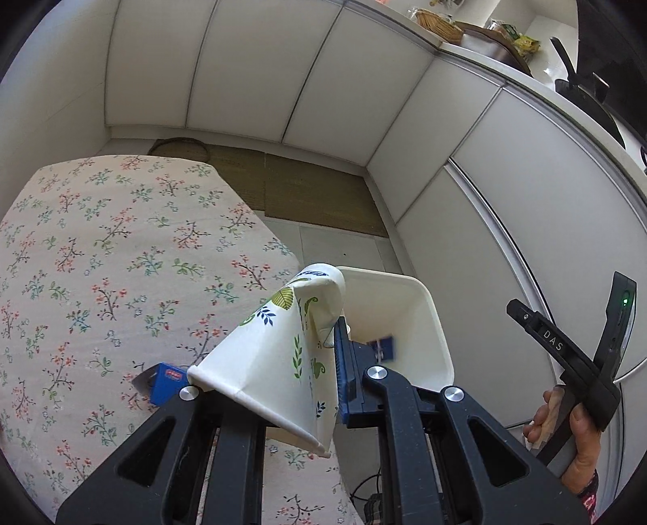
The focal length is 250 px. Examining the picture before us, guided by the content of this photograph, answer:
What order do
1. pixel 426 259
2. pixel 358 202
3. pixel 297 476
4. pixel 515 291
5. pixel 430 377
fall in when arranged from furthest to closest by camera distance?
pixel 358 202, pixel 426 259, pixel 515 291, pixel 430 377, pixel 297 476

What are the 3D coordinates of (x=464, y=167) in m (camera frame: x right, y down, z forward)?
(0.402, -0.278, 0.594)

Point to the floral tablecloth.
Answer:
(101, 263)

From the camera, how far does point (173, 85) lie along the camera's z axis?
607 mm

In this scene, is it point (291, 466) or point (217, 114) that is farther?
point (217, 114)

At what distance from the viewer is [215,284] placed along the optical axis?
300 millimetres

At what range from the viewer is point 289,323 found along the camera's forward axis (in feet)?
0.324

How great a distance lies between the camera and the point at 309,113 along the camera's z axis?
0.843 meters

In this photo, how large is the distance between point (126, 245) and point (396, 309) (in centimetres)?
49.1

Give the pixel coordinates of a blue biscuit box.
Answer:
(382,347)

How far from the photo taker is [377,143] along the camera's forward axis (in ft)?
3.279

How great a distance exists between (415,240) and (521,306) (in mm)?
598

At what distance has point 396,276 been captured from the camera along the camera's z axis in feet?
1.435

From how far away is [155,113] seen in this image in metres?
0.672

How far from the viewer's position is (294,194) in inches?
35.57

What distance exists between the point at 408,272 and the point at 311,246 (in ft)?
1.140

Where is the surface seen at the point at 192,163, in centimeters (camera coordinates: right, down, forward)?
(-25.3, -19.6, 40.8)

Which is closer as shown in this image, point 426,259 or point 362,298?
point 362,298

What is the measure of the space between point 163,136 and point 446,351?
1.195 meters

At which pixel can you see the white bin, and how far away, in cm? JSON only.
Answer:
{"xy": [437, 323], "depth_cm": 41.4}
